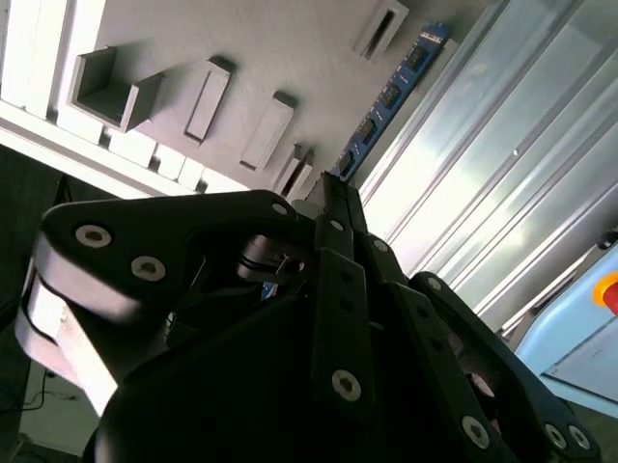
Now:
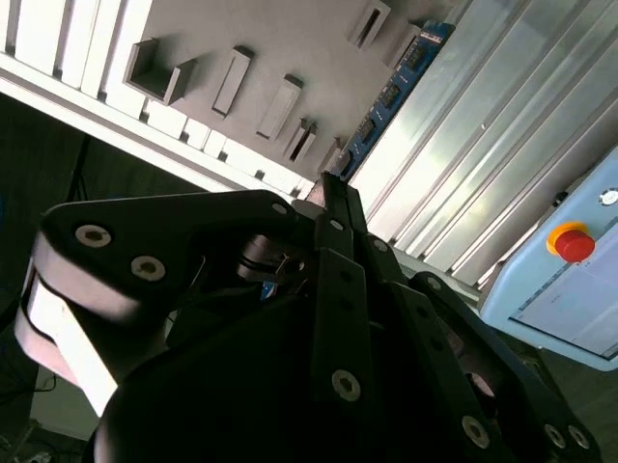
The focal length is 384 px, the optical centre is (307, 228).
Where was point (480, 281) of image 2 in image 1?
[505, 326]
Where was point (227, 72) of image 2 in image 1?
[201, 90]
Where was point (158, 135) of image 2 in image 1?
[123, 163]
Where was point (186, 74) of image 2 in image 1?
[151, 92]
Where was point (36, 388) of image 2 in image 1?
[24, 404]
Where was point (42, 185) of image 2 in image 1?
[28, 195]
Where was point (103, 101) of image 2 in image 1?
[54, 123]
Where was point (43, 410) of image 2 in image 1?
[33, 426]
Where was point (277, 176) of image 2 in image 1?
hidden
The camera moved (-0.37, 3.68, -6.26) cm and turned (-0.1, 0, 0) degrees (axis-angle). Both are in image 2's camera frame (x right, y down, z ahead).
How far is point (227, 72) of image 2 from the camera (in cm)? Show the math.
Same point in image 1: (201, 90)
Lens distortion: small
With the camera's turn undone = (201, 90) rotated by (0.1, 0, 0) degrees = (201, 89)
Shift in x = 201 − 227 = -26 px
Pixels from centre = 201 − 307 = -106 px
Depth = (focal length × move right − pixels from centre × move ahead) ÷ shift = (384 × (-0.37) − (-106) × (-6.26)) ÷ (-26) = (-142.08 − 663.56) ÷ (-26) = -805.64 ÷ (-26) = 31.0 cm
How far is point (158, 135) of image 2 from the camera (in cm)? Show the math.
Same point in image 1: (123, 163)
Lens distortion: small
With the camera's turn undone = (123, 163) rotated by (0.1, 0, 0) degrees = (123, 162)
Shift in x = 123 − 158 = -35 px
Pixels from centre = 123 − 307 = -184 px
Depth = (focal length × move right − pixels from centre × move ahead) ÷ shift = (384 × (-0.37) − (-184) × (-6.26)) ÷ (-35) = (-142.08 − 1151.84) ÷ (-35) = -1293.92 ÷ (-35) = 37.0 cm
